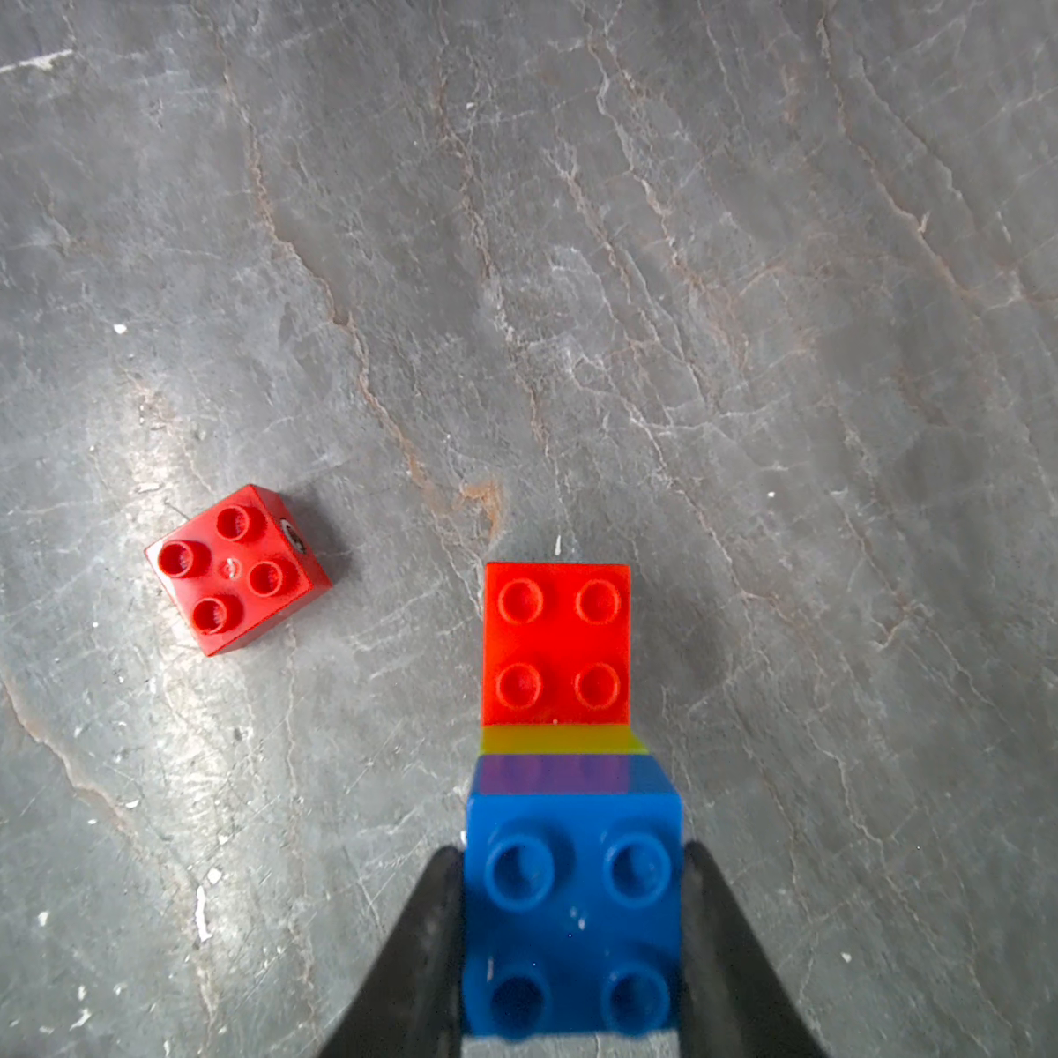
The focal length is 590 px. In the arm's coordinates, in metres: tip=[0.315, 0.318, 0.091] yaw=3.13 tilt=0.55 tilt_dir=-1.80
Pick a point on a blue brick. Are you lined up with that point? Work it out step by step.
Blue brick: pixel (570, 872)
Spot straight below the gripper: (572, 864)
Error right in the picture ≈ -0.002 m
Error up in the picture ≈ 0.005 m
Picture right, in the arm's axes = (cos(yaw), sin(yaw)) = (cos(3.13), sin(3.13)) = (-1.000, 0.012)
Picture up, in the arm's axes = (-sin(yaw), cos(yaw)) = (-0.012, -1.000)
Move = error right × picture right + error up × picture up = -0.002 × (-1.000, 0.012) + 0.005 × (-0.012, -1.000) = (0.002, -0.005) m
New position = tip + move = (0.315, 0.318) + (0.002, -0.005) = (0.317, 0.313) m
Length of the move = √(0.002² + (-0.005)²) = 0.005 m
Lined up (within 0.02 m)? 0.005 < 0.02, so yes
